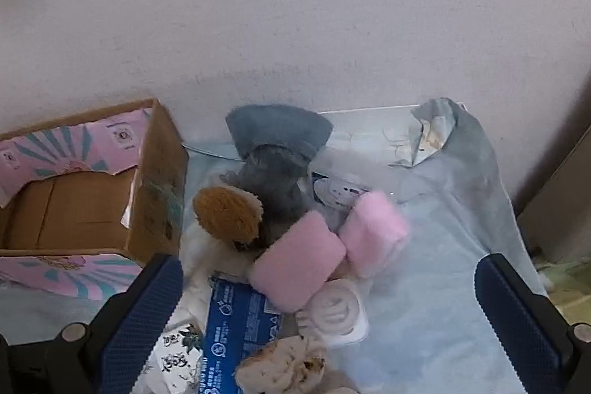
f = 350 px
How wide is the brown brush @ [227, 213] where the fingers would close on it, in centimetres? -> 5.8 centimetres
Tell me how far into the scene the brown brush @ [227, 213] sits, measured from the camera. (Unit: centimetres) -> 26.6 centimetres
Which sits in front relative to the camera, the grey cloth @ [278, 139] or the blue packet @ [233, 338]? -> the blue packet
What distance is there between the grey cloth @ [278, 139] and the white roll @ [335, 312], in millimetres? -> 162 millimetres
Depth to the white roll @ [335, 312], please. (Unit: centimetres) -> 26.4 centimetres
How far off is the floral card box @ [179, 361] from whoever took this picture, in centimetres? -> 24.4 centimetres
